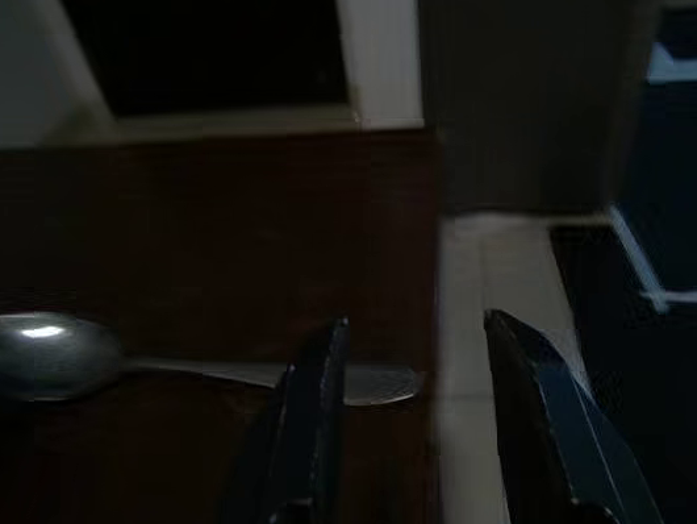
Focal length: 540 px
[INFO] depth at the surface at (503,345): 100 mm.
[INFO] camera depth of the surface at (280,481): 68 mm.
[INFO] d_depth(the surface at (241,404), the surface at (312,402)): 114 mm.
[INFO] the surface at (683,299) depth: 1060 mm.
